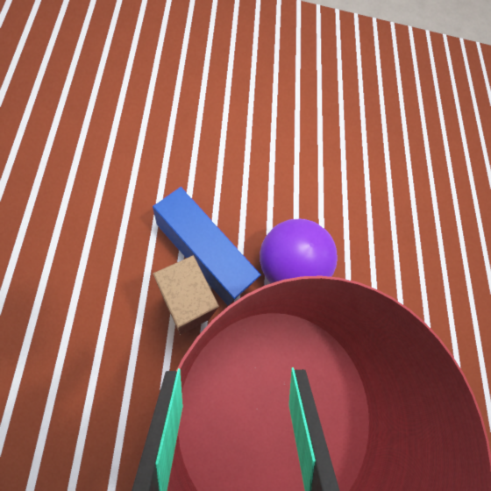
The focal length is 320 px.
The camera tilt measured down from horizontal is 69 degrees.
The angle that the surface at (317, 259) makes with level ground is 22 degrees.
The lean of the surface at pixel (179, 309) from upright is 90 degrees.
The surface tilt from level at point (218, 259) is 0 degrees.
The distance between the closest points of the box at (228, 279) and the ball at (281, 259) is 0.3 inches.
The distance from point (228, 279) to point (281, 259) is 1.8 inches.
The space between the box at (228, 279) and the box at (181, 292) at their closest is 0.4 inches.
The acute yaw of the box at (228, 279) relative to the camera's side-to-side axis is 47 degrees.
